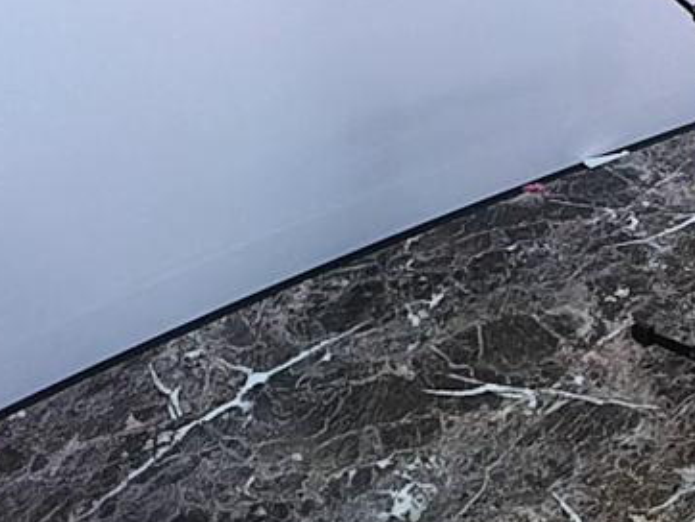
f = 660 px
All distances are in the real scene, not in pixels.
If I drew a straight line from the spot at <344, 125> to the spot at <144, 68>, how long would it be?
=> Around 18.1 centimeters.
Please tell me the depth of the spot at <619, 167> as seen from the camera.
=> Around 67.1 centimeters.
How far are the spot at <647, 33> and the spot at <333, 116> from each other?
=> Around 38.4 centimeters.
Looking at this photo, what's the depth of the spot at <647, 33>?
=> Around 66.0 centimeters.
